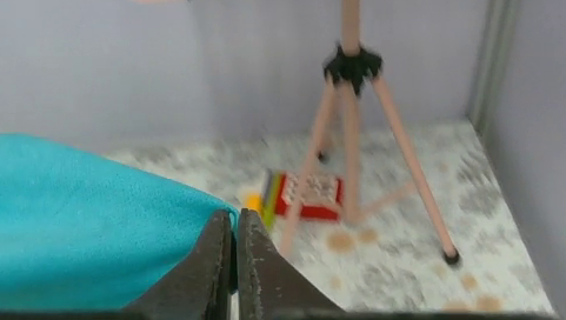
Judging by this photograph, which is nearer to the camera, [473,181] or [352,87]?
[352,87]

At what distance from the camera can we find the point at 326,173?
0.838 metres

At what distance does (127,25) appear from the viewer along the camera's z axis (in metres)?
0.768

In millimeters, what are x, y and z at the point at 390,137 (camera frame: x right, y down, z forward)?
(182, -40, 896)

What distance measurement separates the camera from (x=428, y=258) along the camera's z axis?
2.335 feet

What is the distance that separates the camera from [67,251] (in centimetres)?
15.2

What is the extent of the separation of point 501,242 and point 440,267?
9.5 centimetres

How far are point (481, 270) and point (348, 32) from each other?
374mm

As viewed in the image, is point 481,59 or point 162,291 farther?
point 481,59

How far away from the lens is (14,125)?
90.1cm

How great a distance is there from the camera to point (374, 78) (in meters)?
0.550

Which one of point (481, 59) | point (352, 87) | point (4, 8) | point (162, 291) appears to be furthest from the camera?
point (481, 59)

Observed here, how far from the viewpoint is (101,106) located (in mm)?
878

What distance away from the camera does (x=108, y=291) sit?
155mm

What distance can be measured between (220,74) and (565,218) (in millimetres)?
530

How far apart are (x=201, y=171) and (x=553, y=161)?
1.718ft

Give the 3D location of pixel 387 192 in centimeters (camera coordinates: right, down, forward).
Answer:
(16.0, 5.0, 80.9)

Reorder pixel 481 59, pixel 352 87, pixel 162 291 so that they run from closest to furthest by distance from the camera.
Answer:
pixel 162 291
pixel 352 87
pixel 481 59

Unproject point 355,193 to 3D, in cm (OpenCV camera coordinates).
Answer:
(9.6, 4.5, 70.1)

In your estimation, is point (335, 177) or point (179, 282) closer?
point (179, 282)

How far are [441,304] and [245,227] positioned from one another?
601 millimetres

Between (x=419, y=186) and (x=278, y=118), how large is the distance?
34.7cm

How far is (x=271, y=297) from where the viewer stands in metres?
0.083
